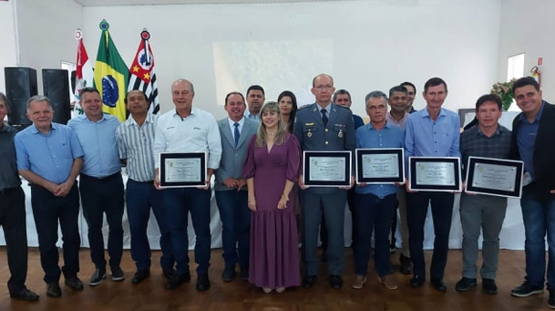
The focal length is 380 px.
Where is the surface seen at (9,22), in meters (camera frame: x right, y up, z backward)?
(-4.24, 2.10, -6.09)

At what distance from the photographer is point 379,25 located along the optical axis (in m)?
7.90

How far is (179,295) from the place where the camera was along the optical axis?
3.03 m

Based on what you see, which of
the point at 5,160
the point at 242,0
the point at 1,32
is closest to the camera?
the point at 5,160

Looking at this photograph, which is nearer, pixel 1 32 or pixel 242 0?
pixel 1 32

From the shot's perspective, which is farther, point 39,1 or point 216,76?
point 216,76

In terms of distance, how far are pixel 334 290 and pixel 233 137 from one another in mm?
1488

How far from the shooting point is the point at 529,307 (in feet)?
9.09

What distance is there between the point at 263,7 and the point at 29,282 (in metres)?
6.48

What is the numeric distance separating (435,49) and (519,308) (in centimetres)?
627

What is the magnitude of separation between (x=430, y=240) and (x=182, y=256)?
2.61 m

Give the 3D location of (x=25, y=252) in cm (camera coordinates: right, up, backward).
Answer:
(-195, -75, -297)

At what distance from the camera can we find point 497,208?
2889 mm

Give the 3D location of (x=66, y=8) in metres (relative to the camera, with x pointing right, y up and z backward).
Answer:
(-4.09, 2.84, -7.47)

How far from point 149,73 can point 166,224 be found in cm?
289

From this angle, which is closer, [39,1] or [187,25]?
[39,1]

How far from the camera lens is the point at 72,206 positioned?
304cm

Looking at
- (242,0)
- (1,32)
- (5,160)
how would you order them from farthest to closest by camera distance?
(242,0) → (1,32) → (5,160)

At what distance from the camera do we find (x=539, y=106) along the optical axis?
8.90 ft

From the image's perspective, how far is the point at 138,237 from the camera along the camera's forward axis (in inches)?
129

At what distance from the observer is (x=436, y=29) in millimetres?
7869

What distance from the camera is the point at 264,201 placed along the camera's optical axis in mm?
2953

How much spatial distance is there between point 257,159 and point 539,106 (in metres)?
2.04
